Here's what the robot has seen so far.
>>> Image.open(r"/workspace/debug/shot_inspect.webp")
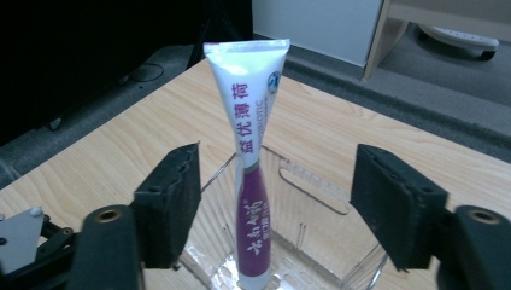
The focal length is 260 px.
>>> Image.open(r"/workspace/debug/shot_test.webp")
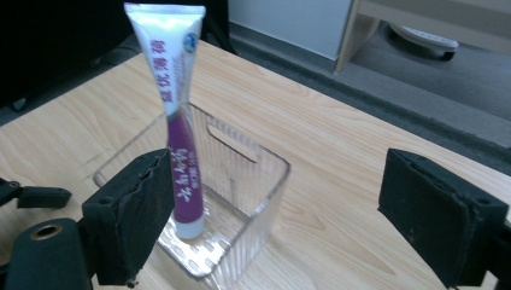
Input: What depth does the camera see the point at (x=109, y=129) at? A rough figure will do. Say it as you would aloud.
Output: One foot.
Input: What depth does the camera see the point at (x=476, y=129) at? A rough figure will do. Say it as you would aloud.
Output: Four feet.
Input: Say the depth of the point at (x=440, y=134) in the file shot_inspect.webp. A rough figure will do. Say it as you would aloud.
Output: Four feet.
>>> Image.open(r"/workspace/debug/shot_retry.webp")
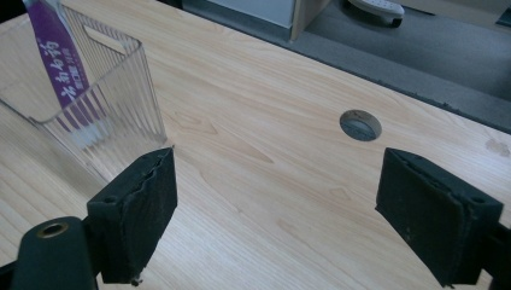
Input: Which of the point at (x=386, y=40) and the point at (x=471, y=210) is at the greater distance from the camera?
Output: The point at (x=386, y=40).
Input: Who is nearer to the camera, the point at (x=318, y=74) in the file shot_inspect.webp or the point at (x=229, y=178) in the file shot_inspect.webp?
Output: The point at (x=229, y=178) in the file shot_inspect.webp.
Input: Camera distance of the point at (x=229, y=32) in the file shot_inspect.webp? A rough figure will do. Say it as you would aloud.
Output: Four feet.
